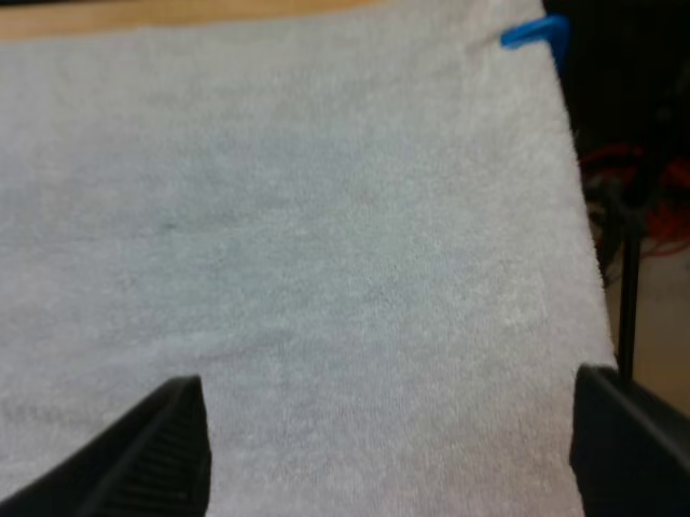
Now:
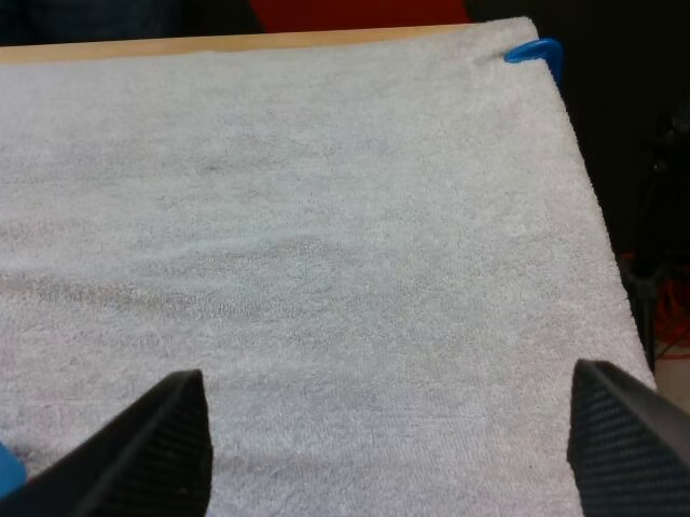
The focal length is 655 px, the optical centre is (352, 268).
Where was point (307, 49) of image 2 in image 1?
[267, 26]
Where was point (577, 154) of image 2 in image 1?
[579, 200]
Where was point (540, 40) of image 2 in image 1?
[545, 18]
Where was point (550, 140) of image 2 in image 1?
[550, 178]
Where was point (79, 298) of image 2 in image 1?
[48, 419]
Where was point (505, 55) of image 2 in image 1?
[501, 37]
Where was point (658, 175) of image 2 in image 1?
[660, 120]
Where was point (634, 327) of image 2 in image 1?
hidden
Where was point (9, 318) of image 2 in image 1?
out of view
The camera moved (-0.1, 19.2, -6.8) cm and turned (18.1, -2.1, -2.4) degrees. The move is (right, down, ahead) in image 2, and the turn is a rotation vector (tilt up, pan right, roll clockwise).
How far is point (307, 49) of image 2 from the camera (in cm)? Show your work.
In image 1: (267, 26)
Lens distortion: small
Corrected for the turn = (267, 26) rotated by (-18.1, 2.1, 2.4) degrees = (301, 241)
Disparity in y = 241 - 49 = 192 px
Pixels from centre = 241 - 268 = -27 px
Depth = (focal length · move down - pixels from centre · move ahead) / disparity = (655 · 19.2 - (-27) · (-6.8)) / 192 = (12576 - 183.6) / 192 = 12392.4 / 192 = 64.5 cm
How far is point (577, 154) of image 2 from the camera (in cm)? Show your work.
In image 1: (579, 200)
Lens distortion: small
Corrected for the turn = (579, 200) rotated by (-18.1, 2.1, 2.4) degrees = (610, 420)
Disparity in y = 420 - 154 = 266 px
Pixels from centre = 420 - 268 = 152 px
Depth = (focal length · move down - pixels from centre · move ahead) / disparity = (655 · 19.2 - 152 · (-6.8)) / 266 = (12576 - (-1033.6)) / 266 = 13609.6 / 266 = 51.2 cm
